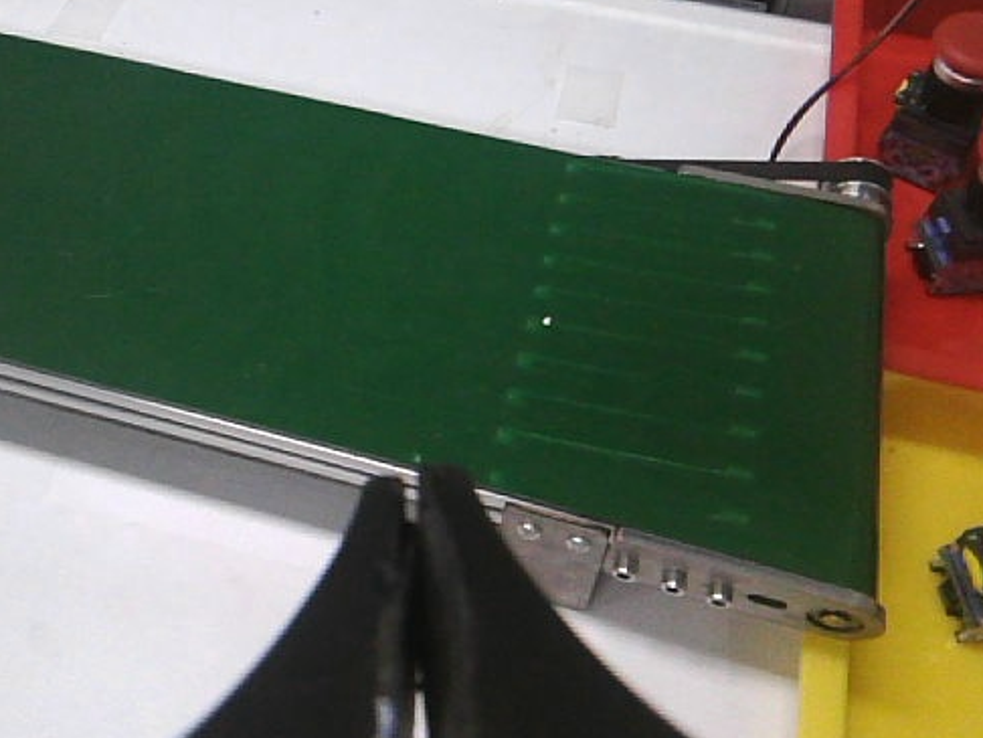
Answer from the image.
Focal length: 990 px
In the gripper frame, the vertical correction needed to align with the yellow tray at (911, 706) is 18.1cm down.
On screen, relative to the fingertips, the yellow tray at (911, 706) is lower.
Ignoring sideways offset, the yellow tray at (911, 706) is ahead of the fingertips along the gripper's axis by 16.7cm.
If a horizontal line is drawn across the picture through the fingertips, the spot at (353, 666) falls below it.
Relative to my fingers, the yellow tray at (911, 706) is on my right.
